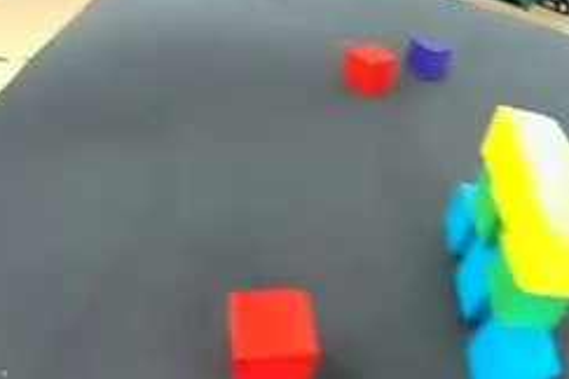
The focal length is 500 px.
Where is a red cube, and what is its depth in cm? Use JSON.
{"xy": [275, 345], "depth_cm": 18.3}
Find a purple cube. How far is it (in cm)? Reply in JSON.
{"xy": [432, 57], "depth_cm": 38.9}
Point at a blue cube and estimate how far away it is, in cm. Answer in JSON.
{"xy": [513, 361], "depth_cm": 18.5}
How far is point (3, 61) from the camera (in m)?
2.019
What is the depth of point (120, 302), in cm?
22.4
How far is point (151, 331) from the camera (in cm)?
21.6
